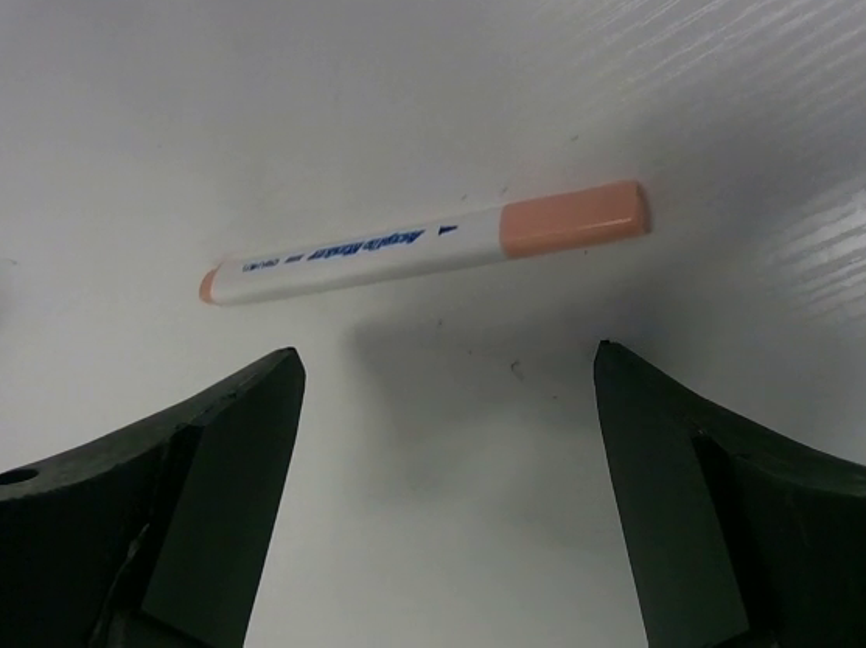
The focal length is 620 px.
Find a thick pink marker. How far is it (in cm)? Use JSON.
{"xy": [607, 213], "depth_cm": 13.2}
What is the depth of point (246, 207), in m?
0.167
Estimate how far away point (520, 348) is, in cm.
15.8
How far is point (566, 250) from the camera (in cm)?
14.4
